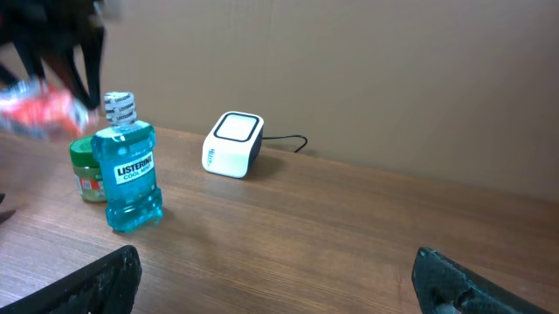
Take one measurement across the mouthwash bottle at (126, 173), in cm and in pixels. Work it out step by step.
Physical span ≈ 17.5 cm
Opposite edges: (118, 92), (133, 229)
Apparent span = √((133 - 118)² + (229 - 92)²) = 138 px
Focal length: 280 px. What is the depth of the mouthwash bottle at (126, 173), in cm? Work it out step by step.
Depth = focal length × physical span / apparent span = 280 × 17.5 / 138 = 35.5 cm
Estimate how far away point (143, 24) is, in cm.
64.9
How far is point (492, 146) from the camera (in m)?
0.56
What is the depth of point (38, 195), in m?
0.42
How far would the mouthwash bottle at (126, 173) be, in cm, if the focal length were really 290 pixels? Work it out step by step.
Depth = focal length × physical span / apparent span = 290 × 17.5 / 138 = 36.8 cm
